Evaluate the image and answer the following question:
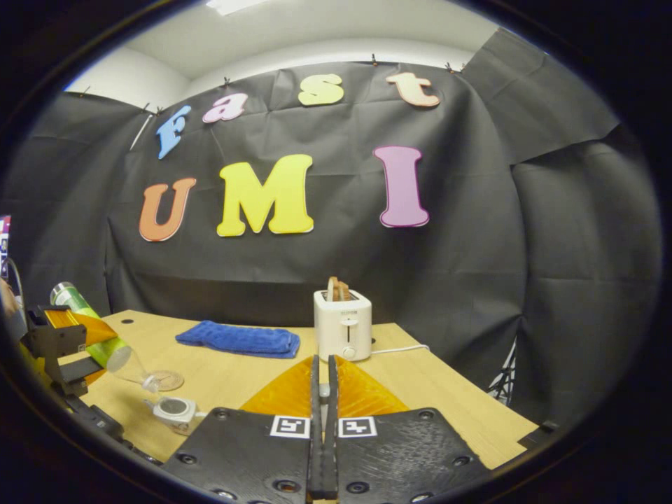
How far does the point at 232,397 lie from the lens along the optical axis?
0.961 feet

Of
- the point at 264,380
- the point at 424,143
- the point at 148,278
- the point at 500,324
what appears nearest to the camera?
the point at 264,380

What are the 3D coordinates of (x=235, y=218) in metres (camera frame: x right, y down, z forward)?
(-0.344, -0.131, 0.717)

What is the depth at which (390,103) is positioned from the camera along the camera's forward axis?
671 mm

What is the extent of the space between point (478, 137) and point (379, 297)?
28.66 inches

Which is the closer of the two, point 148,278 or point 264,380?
point 264,380

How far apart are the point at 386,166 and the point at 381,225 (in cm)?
21.4

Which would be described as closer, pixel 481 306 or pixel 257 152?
pixel 481 306

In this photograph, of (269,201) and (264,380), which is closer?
(264,380)

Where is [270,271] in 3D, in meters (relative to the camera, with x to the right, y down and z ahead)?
(-0.208, 0.072, 0.699)

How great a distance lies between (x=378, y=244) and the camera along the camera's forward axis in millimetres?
673

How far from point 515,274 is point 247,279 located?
86.5cm

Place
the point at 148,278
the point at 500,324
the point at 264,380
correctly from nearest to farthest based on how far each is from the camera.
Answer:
1. the point at 264,380
2. the point at 500,324
3. the point at 148,278

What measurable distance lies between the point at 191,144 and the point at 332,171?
68.9 centimetres

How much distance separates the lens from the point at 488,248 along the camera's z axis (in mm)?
574

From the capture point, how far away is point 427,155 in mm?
631

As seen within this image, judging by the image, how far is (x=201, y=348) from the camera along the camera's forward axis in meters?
0.49

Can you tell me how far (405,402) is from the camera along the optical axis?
0.931 feet

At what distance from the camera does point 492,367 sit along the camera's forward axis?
0.54m

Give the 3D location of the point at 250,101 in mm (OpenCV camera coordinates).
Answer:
(-377, -787, 759)

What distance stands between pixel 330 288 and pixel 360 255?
162mm

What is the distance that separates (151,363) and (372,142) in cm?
98.1

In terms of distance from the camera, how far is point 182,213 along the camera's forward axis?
72.3cm
